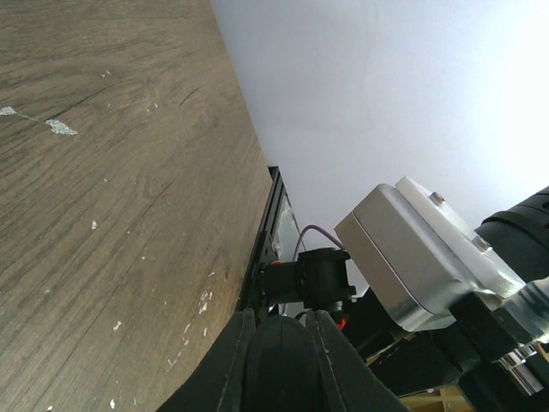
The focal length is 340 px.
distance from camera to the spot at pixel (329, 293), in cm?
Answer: The spot at pixel (329, 293) sits about 45.2 centimeters away.
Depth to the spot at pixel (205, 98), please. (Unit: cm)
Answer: The spot at pixel (205, 98) sits about 46.6 centimeters away.
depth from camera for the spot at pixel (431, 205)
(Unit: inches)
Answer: Close to 4.0 inches.
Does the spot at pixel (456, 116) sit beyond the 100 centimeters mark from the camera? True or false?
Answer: False
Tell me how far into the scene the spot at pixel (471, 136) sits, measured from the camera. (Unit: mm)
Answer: The spot at pixel (471, 136) sits about 668 millimeters away.
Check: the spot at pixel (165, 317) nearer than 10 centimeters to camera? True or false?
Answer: False
